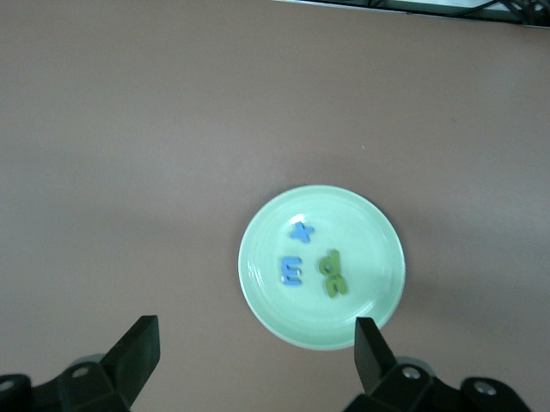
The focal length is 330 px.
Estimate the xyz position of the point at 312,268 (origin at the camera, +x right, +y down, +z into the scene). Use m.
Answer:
(0.044, 0.075, 0.428)

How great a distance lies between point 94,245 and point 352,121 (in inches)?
15.69

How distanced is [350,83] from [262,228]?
0.213 m

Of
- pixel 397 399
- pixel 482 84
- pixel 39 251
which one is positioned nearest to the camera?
pixel 397 399

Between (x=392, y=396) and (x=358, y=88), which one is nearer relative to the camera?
(x=392, y=396)

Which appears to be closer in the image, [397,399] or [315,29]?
[397,399]

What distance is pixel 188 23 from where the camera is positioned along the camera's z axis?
0.447m

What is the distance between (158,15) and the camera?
45.3cm

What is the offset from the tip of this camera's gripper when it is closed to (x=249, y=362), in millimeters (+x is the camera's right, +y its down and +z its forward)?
(-28, 145, 285)

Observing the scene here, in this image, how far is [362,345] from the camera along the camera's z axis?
0.449ft

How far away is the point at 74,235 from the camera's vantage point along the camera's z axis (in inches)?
19.01

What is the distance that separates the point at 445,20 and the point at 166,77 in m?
0.362

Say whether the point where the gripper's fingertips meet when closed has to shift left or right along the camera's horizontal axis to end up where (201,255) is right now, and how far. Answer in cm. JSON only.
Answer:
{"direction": "left", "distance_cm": 9.4}

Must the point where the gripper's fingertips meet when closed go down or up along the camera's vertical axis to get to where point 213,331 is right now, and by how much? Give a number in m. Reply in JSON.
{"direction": "down", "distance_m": 0.105}

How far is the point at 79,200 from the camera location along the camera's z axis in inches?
18.88

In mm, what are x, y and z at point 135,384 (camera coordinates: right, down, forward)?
(-54, 67, 126)

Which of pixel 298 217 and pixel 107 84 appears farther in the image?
pixel 107 84

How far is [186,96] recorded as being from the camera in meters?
0.451

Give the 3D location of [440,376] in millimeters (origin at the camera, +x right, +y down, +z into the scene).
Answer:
(203, 208, 412)

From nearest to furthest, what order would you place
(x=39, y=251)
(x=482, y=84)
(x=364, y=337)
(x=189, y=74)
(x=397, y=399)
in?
(x=397, y=399), (x=364, y=337), (x=482, y=84), (x=189, y=74), (x=39, y=251)

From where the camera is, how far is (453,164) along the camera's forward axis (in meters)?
0.401

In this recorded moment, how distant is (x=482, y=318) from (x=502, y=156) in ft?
0.648

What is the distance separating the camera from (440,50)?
0.398 metres

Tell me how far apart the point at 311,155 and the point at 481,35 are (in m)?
0.244

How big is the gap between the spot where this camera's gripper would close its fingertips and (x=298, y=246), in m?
0.268

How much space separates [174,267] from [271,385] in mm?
208

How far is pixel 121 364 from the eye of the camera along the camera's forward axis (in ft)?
0.380
